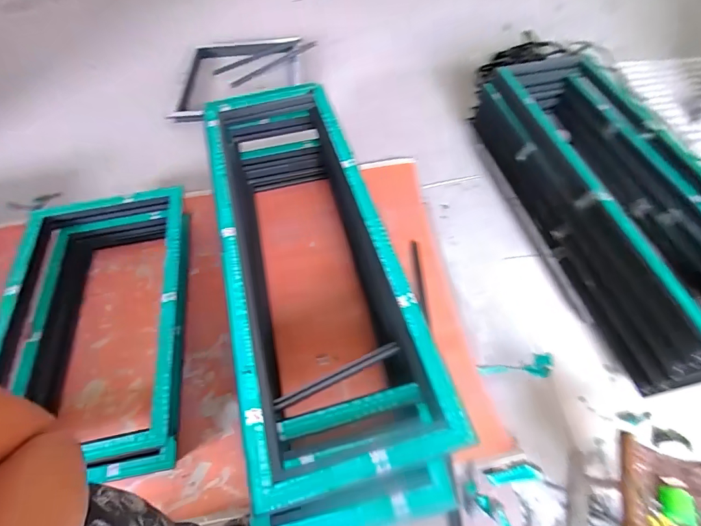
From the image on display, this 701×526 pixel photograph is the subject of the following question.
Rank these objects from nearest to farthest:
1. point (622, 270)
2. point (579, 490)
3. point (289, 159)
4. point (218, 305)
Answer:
point (579, 490)
point (622, 270)
point (218, 305)
point (289, 159)

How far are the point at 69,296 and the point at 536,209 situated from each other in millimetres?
1849

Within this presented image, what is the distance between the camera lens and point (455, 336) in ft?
4.78

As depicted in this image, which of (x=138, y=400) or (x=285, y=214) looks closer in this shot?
(x=138, y=400)

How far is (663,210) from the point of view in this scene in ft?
4.84

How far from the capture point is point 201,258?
1.63 m

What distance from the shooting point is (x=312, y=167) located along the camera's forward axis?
5.787 ft

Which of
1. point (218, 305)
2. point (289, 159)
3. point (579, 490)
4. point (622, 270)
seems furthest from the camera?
point (289, 159)

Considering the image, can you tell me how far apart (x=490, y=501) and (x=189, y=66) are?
106.84 inches

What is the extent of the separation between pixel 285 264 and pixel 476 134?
1.09 m

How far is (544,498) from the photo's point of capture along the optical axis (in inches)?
44.94

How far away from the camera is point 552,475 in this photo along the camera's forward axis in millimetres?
1166

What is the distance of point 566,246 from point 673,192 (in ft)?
1.47

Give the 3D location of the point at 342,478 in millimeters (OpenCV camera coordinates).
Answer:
(-16, 441, 816)

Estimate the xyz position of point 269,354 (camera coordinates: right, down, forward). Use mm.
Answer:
(-297, 337, 1478)

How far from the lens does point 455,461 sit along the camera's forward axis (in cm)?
113.7

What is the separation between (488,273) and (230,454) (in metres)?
1.11

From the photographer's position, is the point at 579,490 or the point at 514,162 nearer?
the point at 579,490

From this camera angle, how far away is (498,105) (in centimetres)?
176.8

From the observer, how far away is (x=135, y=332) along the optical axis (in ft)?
4.80

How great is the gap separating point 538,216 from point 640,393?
2.247 ft

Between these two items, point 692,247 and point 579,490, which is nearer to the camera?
point 579,490

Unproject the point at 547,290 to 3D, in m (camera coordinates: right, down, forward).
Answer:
(0.734, 0.104, 1.484)
